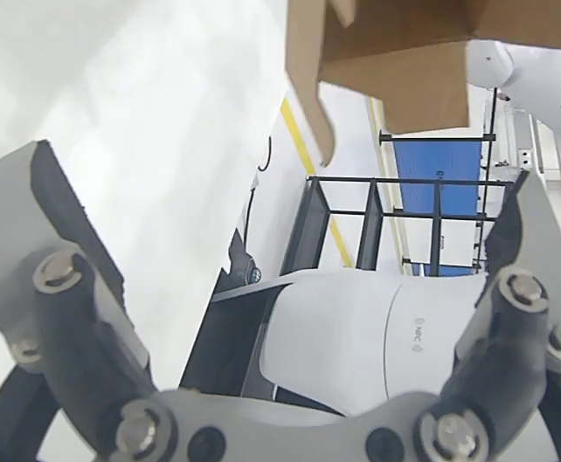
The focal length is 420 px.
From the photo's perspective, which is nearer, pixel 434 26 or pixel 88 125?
pixel 434 26

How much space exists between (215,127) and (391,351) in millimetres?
323

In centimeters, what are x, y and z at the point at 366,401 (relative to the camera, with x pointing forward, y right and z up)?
(51.3, 9.9, -19.4)

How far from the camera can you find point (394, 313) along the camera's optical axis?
52.5 cm

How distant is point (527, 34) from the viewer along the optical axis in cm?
13.5

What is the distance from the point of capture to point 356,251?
10.658 ft

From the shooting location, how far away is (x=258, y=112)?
1.719 feet

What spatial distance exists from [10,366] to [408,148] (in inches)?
159.81

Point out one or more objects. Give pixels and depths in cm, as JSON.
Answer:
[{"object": "black rack", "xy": [378, 219], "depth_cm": 227.0}]

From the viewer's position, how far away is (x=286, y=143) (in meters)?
2.094

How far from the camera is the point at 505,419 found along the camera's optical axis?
0.069 m

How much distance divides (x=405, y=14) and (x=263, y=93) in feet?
1.284

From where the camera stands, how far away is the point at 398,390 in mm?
493

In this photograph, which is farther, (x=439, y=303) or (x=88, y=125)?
(x=439, y=303)

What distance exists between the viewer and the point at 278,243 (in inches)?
83.15

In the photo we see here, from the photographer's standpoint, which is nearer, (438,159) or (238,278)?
(238,278)

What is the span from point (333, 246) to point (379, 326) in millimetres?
2384

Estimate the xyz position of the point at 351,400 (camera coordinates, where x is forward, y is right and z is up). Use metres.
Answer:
(0.523, 0.084, -0.196)
